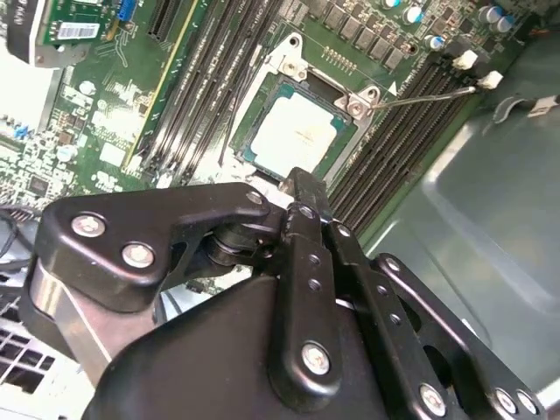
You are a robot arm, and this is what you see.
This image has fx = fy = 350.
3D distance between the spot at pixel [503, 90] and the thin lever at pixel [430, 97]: 4.3 centimetres
